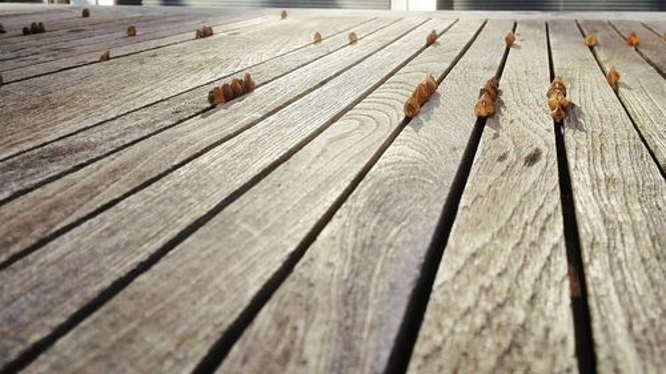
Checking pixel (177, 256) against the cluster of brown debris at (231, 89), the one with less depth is pixel (177, 256).
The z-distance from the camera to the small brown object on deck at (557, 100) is 60.3 cm.
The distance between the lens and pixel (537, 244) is 43.3 cm.
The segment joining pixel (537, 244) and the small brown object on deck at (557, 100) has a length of 19.9 cm.
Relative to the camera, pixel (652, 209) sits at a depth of 46.4 cm.
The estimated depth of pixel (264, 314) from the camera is 39.1 cm.
